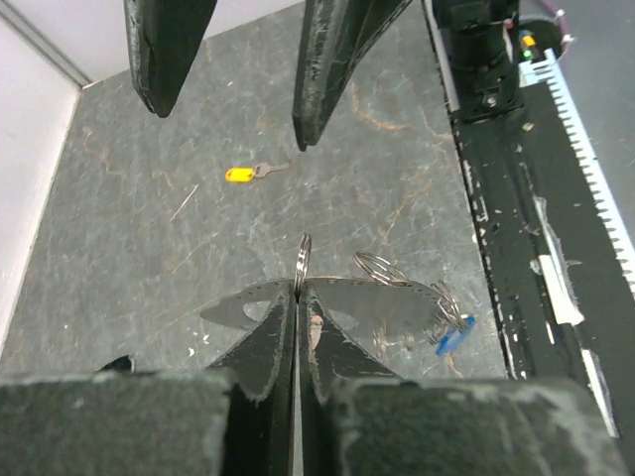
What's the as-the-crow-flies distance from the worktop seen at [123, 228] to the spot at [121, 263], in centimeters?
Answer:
6cm
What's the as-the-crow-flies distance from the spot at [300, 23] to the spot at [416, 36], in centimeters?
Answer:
22cm
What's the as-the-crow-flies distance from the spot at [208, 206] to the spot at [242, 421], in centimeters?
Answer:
60cm
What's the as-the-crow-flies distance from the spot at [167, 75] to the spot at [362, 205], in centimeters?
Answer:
43cm
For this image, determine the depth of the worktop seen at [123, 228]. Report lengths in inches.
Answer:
26in
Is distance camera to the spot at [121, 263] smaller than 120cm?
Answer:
Yes
